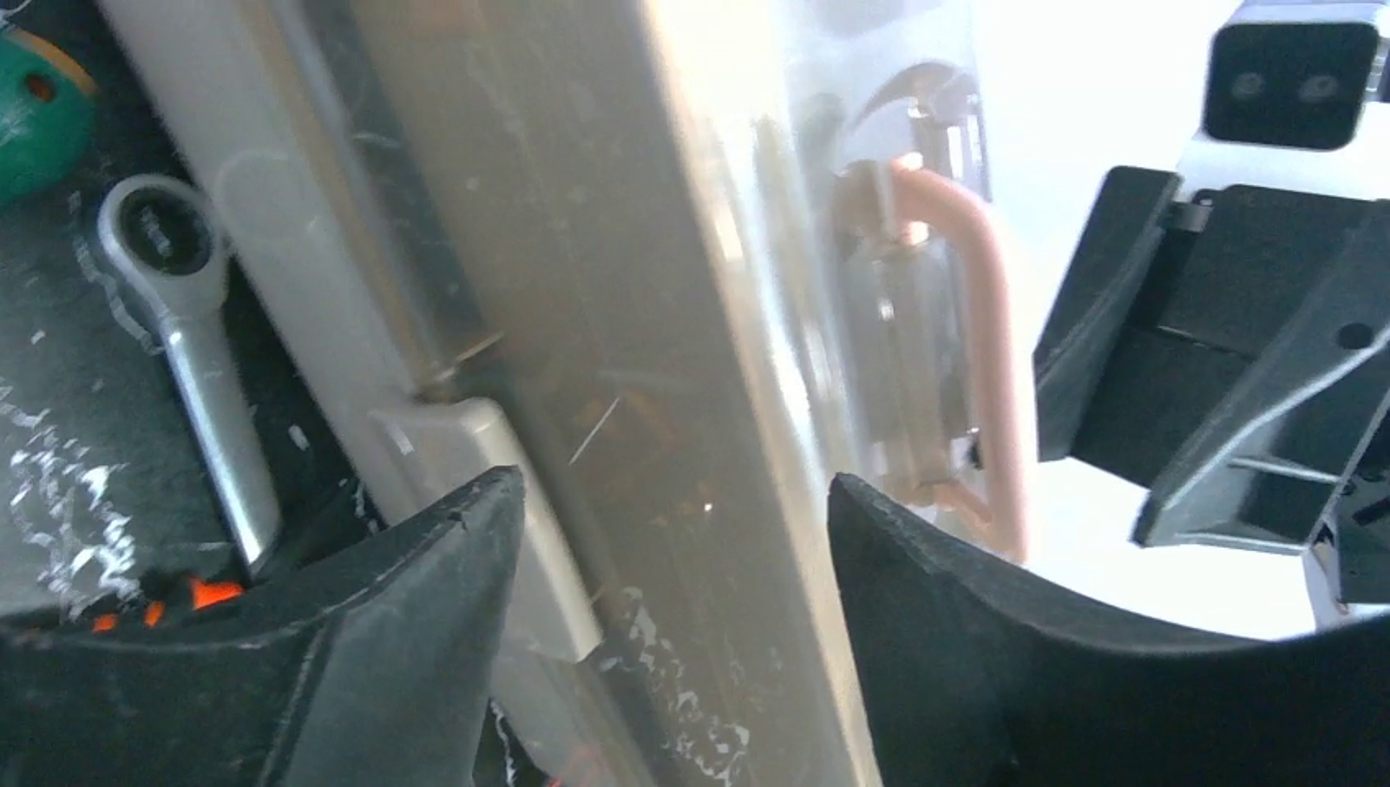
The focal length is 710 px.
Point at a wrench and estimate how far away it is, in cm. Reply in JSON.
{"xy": [161, 238], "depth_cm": 22.4}
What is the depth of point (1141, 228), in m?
0.231
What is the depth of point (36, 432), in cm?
19.8
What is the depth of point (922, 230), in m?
0.200
